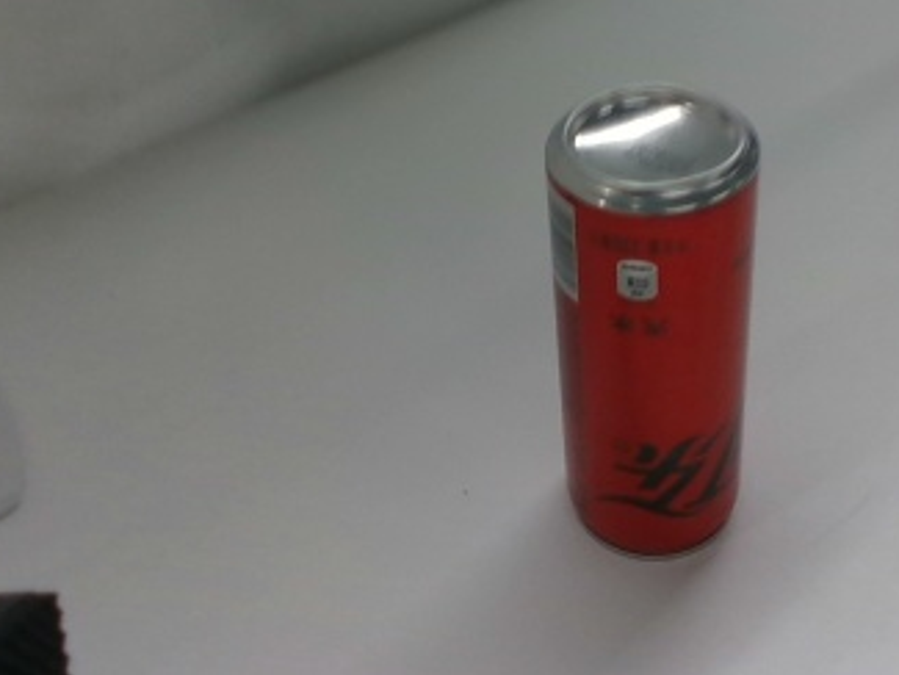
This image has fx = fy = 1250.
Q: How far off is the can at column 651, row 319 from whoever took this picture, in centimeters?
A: Around 30.9 centimeters
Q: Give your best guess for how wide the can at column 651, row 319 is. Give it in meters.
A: Around 0.050 meters
